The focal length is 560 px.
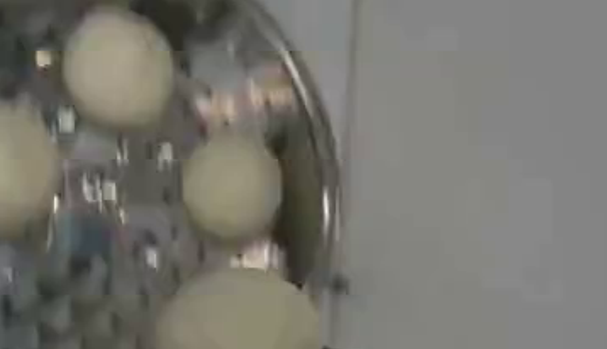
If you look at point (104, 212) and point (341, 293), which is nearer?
point (104, 212)

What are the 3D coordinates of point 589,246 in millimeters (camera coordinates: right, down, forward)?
(200, 53, 423)

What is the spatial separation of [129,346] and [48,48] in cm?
20.6

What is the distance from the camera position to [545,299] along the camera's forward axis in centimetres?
43.7

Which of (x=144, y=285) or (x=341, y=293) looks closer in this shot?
(x=144, y=285)

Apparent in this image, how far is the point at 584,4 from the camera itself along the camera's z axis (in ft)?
1.611

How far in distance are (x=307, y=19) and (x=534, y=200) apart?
366 millimetres

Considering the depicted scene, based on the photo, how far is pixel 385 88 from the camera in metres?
0.670

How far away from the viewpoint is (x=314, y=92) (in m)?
0.383

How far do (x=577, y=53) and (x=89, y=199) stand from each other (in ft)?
1.285

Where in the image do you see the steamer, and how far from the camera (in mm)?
[75,171], 346 mm

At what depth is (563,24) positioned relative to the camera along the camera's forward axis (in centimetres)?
50.1

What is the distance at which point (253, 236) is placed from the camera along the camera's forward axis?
1.250 ft

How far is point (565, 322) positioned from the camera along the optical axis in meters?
0.418

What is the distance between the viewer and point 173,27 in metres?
0.401

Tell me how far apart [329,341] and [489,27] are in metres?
0.355

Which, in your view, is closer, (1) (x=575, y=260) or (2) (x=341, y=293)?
(1) (x=575, y=260)

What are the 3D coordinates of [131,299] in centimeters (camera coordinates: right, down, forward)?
(-11.4, 8.2, 34.7)
